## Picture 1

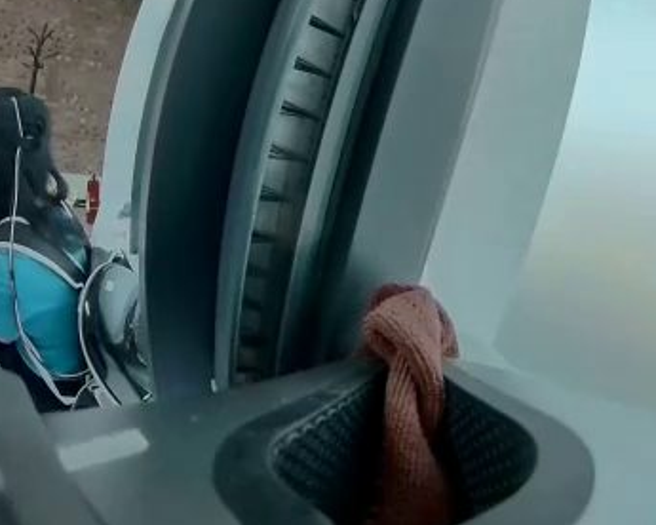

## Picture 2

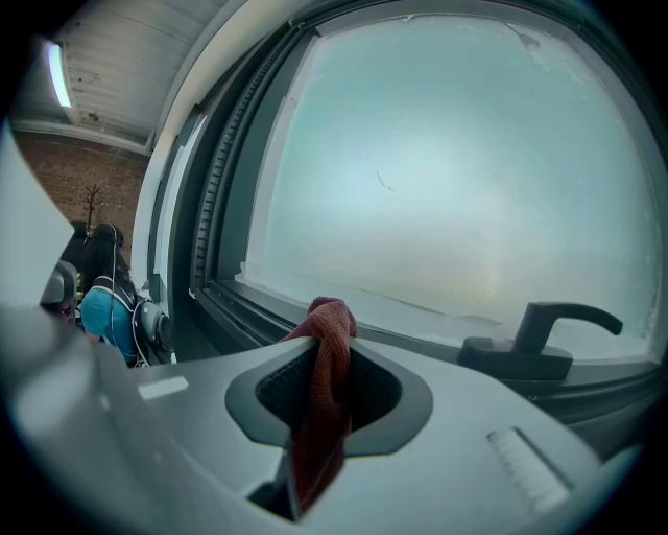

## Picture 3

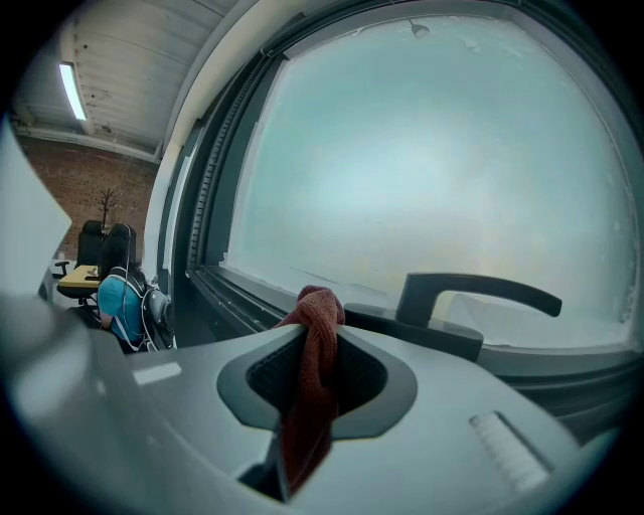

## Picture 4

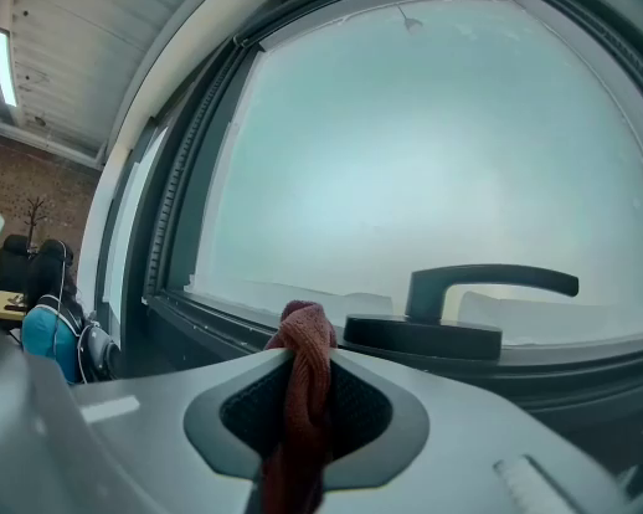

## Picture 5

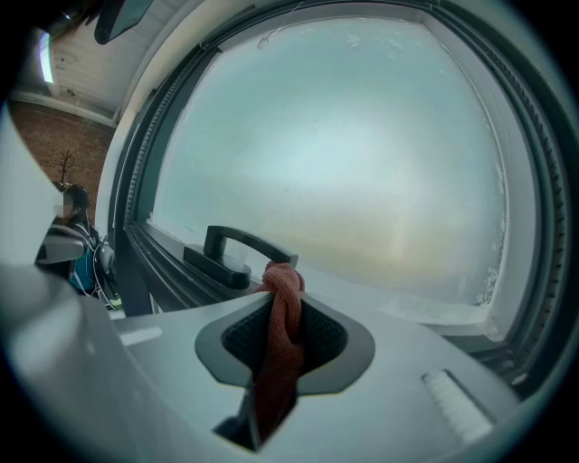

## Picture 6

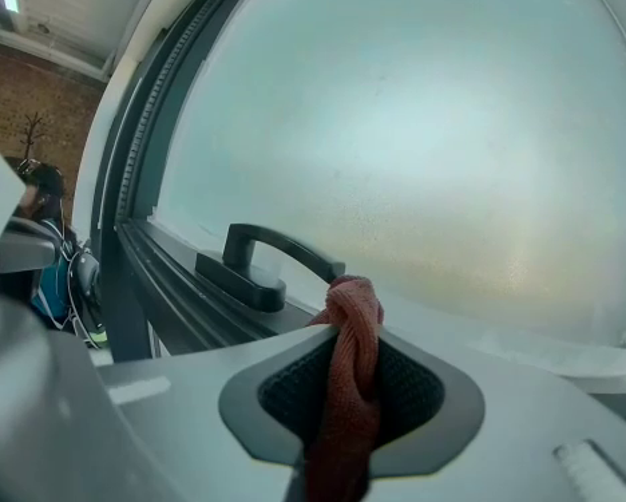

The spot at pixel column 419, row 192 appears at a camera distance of 12.5 cm.
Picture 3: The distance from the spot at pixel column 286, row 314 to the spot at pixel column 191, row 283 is 30.3 cm.
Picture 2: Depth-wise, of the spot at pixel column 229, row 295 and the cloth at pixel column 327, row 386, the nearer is the cloth at pixel column 327, row 386.
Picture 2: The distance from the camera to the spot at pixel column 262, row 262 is 24.6 cm.
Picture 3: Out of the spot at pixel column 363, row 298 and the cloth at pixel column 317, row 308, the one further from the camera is the spot at pixel column 363, row 298.
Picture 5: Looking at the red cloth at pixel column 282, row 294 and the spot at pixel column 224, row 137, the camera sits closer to the red cloth at pixel column 282, row 294.
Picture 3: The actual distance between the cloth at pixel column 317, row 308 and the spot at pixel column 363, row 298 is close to 8.4 cm.
